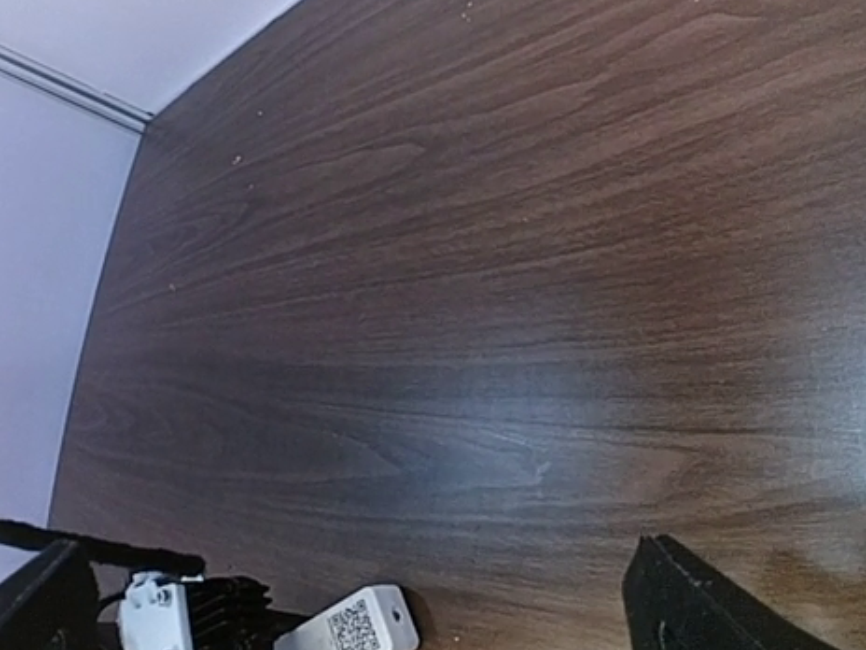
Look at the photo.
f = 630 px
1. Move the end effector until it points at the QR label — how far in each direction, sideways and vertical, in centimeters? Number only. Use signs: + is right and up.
[-0.1, -18.1]
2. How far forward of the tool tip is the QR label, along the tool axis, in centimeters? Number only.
10.2
